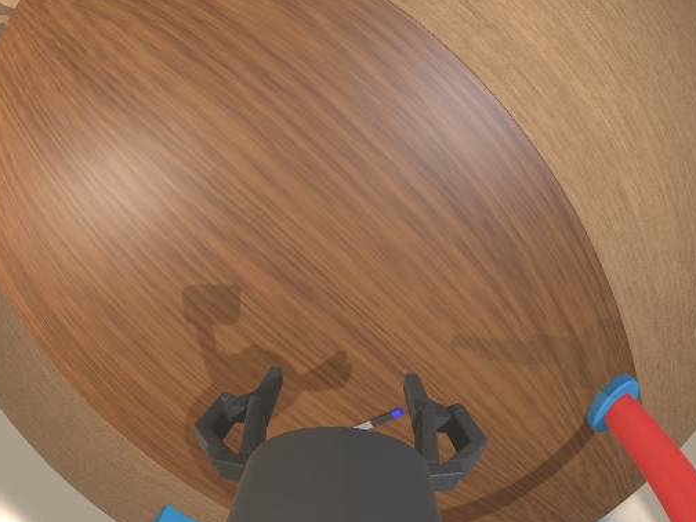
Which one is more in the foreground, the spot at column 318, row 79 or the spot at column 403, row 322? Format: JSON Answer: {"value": "spot at column 318, row 79"}
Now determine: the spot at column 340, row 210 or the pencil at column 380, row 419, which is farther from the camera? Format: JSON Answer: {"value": "pencil at column 380, row 419"}
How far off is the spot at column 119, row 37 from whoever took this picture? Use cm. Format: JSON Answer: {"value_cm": 18.1}
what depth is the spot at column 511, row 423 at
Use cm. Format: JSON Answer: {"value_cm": 27.7}
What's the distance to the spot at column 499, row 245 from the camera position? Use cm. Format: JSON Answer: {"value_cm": 22.8}
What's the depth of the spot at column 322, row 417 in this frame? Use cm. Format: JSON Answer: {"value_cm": 27.6}
